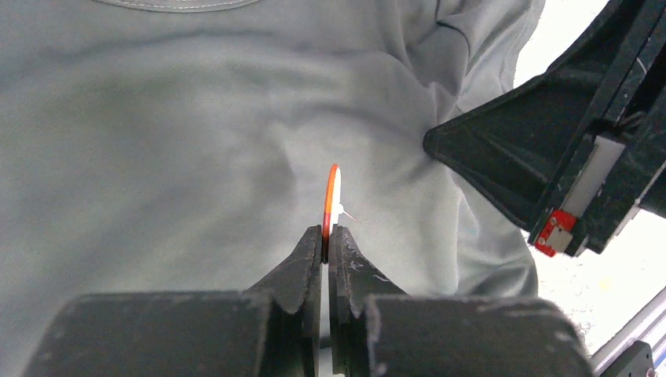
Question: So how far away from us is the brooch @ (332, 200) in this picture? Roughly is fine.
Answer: 0.13 meters

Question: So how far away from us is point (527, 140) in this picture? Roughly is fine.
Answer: 0.14 meters

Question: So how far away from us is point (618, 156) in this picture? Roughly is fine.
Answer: 0.10 meters

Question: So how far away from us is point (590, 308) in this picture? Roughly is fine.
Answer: 0.34 meters

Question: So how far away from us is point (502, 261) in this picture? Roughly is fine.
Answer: 0.28 meters

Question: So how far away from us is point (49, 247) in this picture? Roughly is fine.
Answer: 0.15 meters

